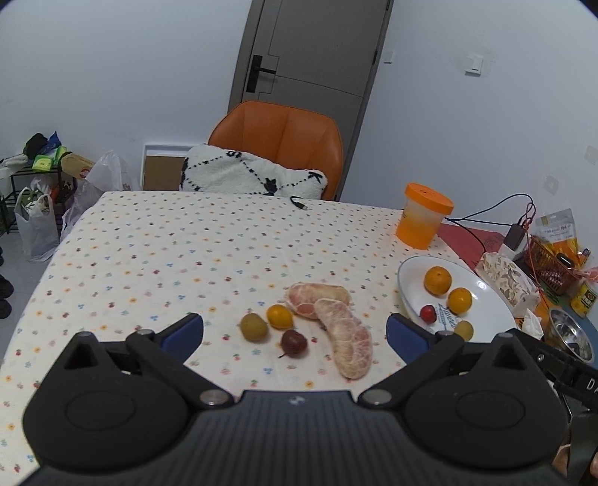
The range from the camera to pixel (x=229, y=76) is 134.5 cm.
Comparing how far pixel (x=504, y=248) and pixel (x=191, y=110) are from the camera, the nearer is pixel (x=504, y=248).
Comparing pixel (x=161, y=295) and pixel (x=307, y=385), the smaller distance from the camera belongs to pixel (x=307, y=385).
